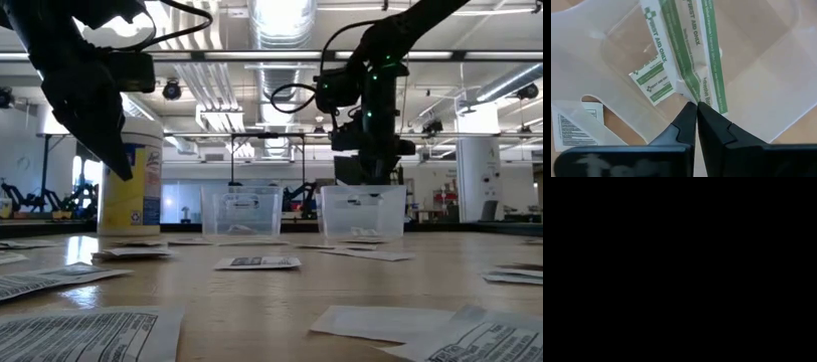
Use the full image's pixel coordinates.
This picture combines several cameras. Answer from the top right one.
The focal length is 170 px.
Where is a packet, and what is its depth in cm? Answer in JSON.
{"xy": [568, 134], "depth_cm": 17.4}
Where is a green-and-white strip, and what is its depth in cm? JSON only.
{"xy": [697, 95], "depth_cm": 10.9}
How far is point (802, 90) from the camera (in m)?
0.188
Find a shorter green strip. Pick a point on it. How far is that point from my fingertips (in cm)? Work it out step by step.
Where the fingertips would meet: pixel (699, 111), depth ~ 10.9 cm
Shorter green strip: pixel (650, 83), depth ~ 16.7 cm
Ahead = object depth - fingertip depth = 16.7 - 10.9 = 5.8 cm
Right of the fingertips ~ -4.2 cm
Down from the fingertips ~ -1.7 cm
Straight-line distance = sqrt(ahead**2 + right**2 + down**2) = sqrt(5.8**2 + (-4.2)**2 + (-1.7)**2) = 7.4 cm
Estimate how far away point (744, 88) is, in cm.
18.0
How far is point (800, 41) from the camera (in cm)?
17.3
